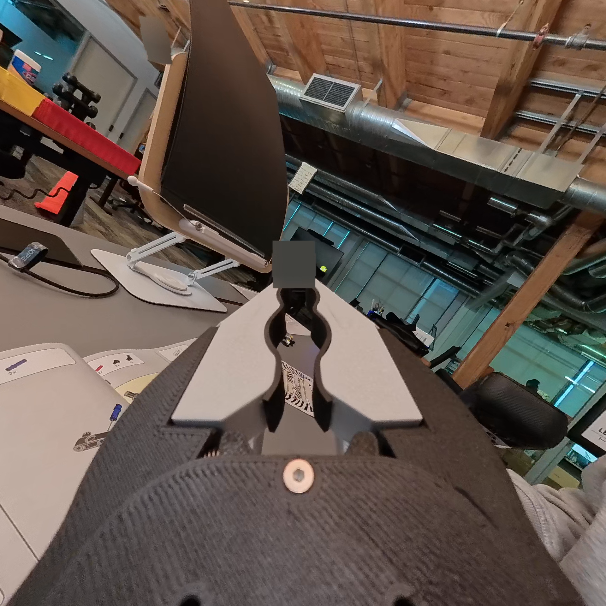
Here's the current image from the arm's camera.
Q1. How far away from the viewer does the dark screen near (222, 131) sit? Report lengths in millimeters. Format: JSON
A1. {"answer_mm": 401}

Q2. Nearer to camera: the light sleeve near (557, 511), or the open instruction booklet near (42, 409)? Format: JSON
A2. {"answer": "open instruction booklet"}

Q3. How far is the surface at (54, 153) from me, looking through this camera? Report lengths in millimeters. Format: JSON
A3. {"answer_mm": 1211}

Q4. Now determine: the white folding stand near (157, 282) or the black office chair near (521, 416), which is farther from the camera? Format: JSON
A4. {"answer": "white folding stand"}

Q5. Estimate the distance from the camera to the grey table near (82, 321). Report lengths in millimeters. Format: JSON
A5. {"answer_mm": 265}

Q6. For the surface at (238, 417) and the surface at (580, 279), which is farther from the camera? Format: JSON
A6. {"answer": "surface at (580, 279)"}

Q7. Report the depth value at the surface at (413, 209). Report lengths in millimeters. Format: JSON
A7. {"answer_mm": 4823}

Q8. Can you see whether the surface at (591, 59) or the surface at (386, 81) is farther from the camera? Format: JSON
A8. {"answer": "surface at (386, 81)"}

